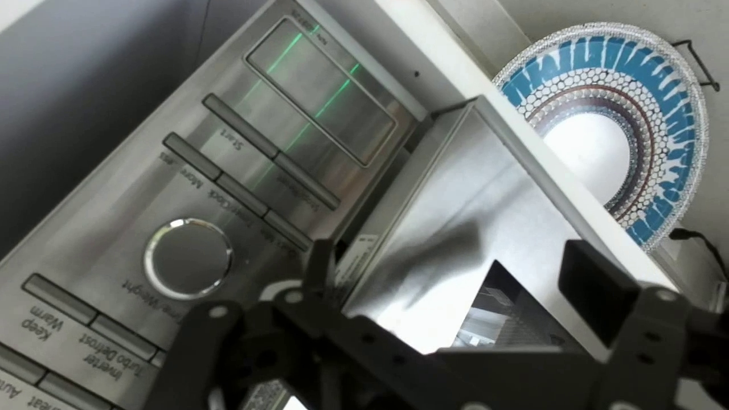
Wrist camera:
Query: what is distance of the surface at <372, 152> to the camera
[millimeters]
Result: 195 mm
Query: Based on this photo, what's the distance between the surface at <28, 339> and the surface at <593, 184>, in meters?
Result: 0.721 m
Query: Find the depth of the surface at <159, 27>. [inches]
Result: 8.9 in
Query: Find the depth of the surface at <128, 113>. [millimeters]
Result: 285 mm
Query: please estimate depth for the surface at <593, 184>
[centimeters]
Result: 67.3 cm
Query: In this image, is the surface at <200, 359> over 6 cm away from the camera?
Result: Yep
